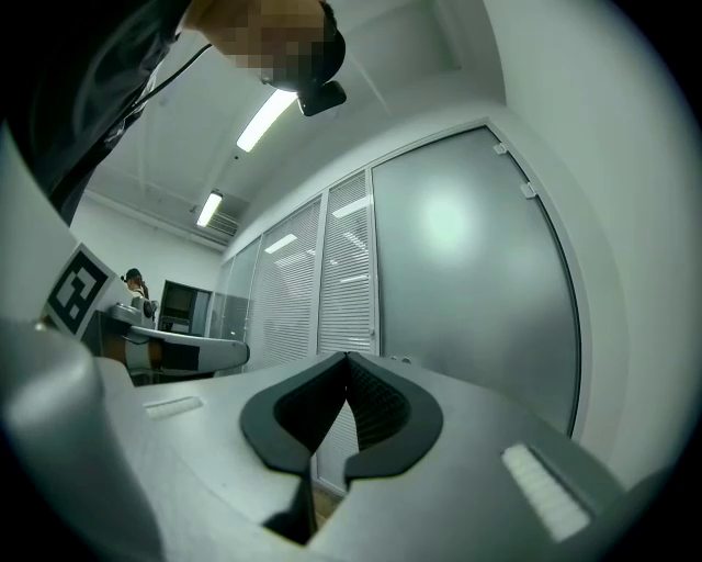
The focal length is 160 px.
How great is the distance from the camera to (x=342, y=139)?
141.3 cm

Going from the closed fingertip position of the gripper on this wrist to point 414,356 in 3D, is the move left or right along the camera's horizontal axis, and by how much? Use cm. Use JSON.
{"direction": "right", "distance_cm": 26.7}

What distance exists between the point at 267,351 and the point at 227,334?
114.4 centimetres

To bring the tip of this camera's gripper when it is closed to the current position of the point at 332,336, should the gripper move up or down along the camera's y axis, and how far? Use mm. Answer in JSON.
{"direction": "down", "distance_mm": 283}

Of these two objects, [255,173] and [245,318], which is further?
[255,173]

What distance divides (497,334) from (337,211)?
1.152 m

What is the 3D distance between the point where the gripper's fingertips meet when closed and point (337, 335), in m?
0.826

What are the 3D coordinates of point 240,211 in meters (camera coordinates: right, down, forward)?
(-2.277, -1.332, 2.880)

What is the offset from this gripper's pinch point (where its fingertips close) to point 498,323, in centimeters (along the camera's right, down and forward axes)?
(54.2, 11.8, 37.5)

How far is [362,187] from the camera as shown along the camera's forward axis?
1064 millimetres

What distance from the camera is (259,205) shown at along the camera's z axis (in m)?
2.290

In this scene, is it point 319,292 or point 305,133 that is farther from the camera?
point 305,133

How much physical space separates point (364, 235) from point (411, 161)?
0.562m

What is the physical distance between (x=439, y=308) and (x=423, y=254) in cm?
25.7

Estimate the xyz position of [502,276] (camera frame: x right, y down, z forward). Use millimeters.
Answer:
(574, -2, 506)

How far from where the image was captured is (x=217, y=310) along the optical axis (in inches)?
93.19

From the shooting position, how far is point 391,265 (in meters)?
0.811

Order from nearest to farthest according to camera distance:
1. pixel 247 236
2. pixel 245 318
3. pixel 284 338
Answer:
pixel 284 338
pixel 245 318
pixel 247 236

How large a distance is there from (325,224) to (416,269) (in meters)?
0.752

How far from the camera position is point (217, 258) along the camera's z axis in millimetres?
3020

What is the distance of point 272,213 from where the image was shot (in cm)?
184.8

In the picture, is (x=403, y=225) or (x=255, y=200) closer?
(x=403, y=225)

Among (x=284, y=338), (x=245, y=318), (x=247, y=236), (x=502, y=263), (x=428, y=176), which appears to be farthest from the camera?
(x=247, y=236)

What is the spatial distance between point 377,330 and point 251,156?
2.895 m

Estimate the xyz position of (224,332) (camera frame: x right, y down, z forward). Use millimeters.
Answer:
(-1820, 787, 1948)

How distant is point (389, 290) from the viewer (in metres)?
0.783

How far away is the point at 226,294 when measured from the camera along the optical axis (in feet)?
7.251
